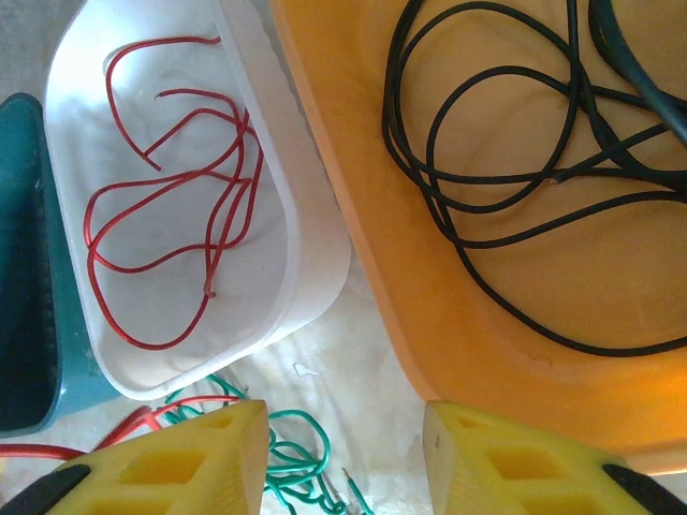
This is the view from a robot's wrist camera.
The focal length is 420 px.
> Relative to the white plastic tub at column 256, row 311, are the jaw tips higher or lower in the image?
Lower.
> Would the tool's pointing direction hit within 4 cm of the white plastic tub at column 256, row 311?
No
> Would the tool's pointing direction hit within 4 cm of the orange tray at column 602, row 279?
No
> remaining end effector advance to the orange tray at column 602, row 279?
Approx. 8 cm.
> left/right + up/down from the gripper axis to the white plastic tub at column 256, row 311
5 cm left, then 7 cm down.
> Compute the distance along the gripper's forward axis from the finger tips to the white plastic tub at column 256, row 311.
Approximately 15 cm.
